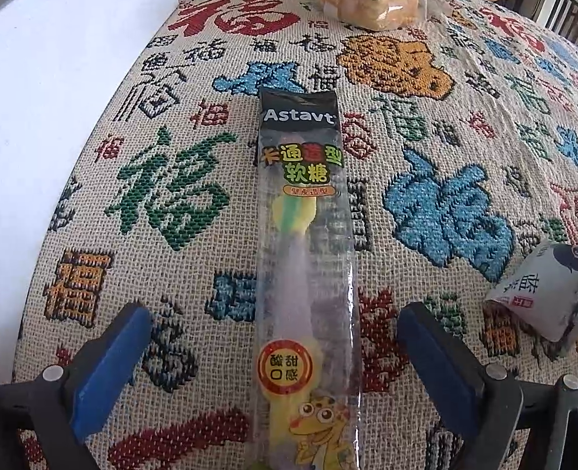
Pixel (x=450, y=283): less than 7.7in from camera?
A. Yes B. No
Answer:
A.
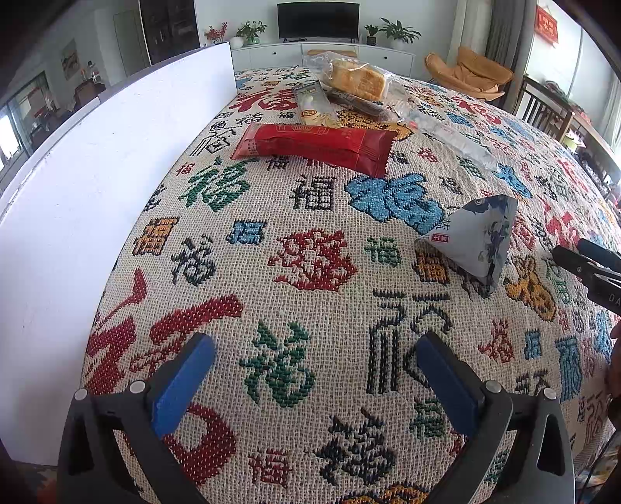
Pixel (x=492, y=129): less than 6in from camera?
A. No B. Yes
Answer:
A.
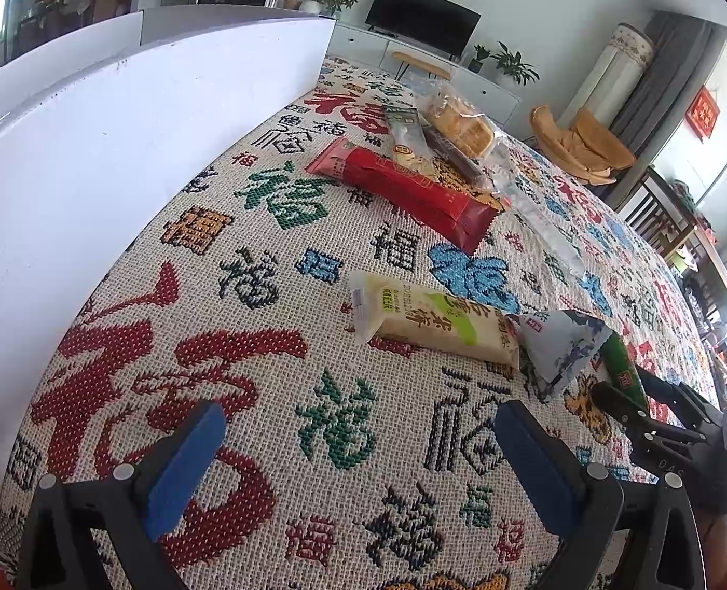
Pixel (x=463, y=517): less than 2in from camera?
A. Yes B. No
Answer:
B.
